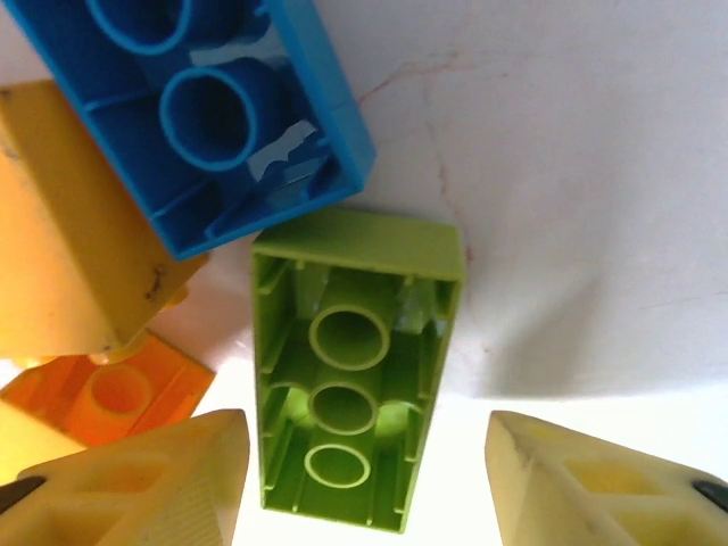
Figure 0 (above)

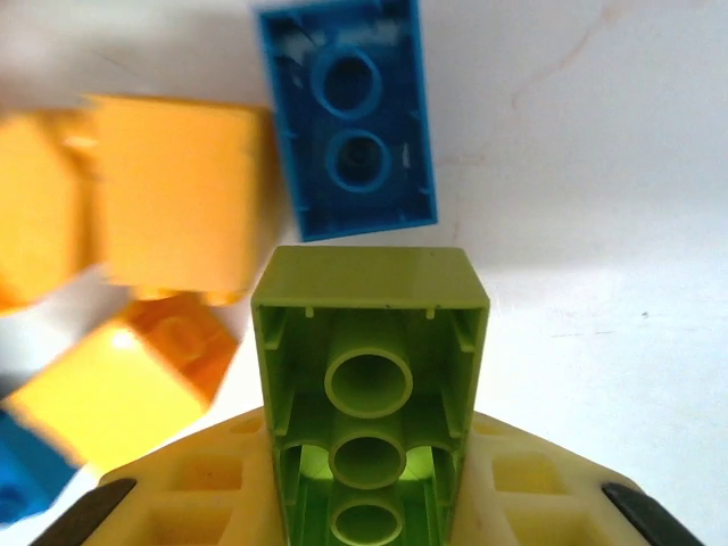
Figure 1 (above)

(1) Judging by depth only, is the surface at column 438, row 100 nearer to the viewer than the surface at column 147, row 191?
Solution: no
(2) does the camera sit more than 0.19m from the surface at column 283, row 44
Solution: no
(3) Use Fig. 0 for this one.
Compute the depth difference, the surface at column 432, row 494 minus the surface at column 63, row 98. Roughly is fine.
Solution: 0.06m
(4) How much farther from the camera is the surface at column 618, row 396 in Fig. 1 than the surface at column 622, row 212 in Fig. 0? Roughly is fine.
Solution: 0.07m
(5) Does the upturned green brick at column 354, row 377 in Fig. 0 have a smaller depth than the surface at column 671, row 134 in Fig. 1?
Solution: yes
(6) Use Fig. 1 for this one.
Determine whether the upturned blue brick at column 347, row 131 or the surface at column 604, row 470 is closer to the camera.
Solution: the surface at column 604, row 470
